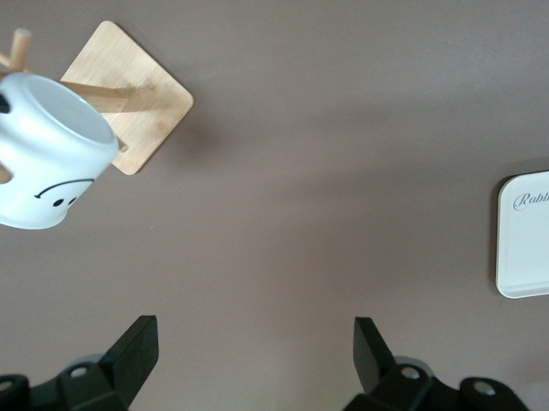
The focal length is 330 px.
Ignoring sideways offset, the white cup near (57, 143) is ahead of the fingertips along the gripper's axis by 7 cm.
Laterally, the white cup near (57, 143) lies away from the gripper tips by 14 cm to the left.
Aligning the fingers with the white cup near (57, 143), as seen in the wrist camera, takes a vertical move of 10 cm up.
